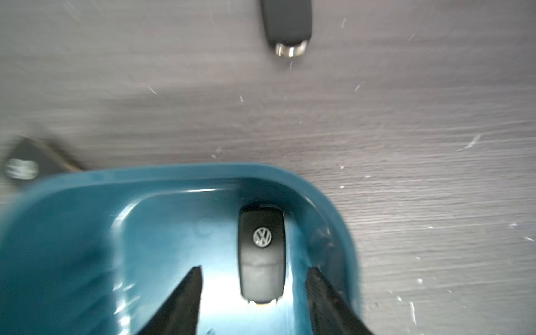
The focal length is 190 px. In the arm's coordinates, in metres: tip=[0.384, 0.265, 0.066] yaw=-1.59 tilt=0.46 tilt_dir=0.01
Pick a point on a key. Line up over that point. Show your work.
Key: at (261, 246)
Going straight down, the gripper lands at: (261, 252)
Offset right in the picture ~ 0.000 m
Offset up in the picture ~ 0.003 m
Picture right, in the arm's axes = (cos(yaw), sin(yaw)) = (cos(-1.59), sin(-1.59)) = (-0.019, -1.000)
Picture up, in the arm's axes = (-sin(yaw), cos(yaw)) = (1.000, -0.019)
Move = offset right * picture right + offset up * picture up = 0.000 * (-0.019, -1.000) + 0.003 * (1.000, -0.019) = (0.003, 0.000) m
New position = tip + move = (0.384, 0.265) + (0.003, 0.000) = (0.387, 0.265) m
Length of the move = sqrt(0.003**2 + 0.000**2) = 0.003 m
Lined up before the move (within 0.02 m)? 0.003 < 0.02, so yes
